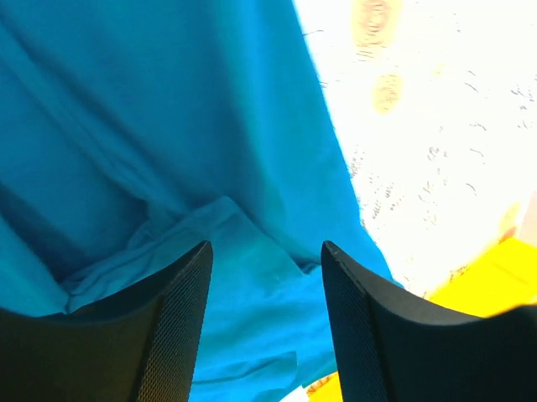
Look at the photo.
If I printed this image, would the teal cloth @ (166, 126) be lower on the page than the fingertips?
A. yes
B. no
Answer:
B
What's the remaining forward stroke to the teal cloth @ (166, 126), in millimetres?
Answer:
20 mm
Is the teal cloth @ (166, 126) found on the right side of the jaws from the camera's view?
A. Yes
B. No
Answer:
B
